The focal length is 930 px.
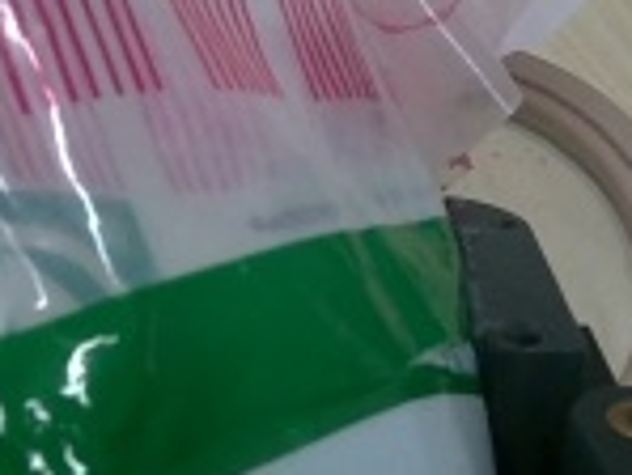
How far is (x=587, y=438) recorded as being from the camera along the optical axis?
0.067 metres

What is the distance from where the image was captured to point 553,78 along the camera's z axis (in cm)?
14.6

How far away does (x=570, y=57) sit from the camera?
0.857 feet

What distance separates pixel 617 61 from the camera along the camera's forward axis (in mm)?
261

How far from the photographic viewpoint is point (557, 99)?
145 millimetres

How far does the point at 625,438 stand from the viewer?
0.067 metres
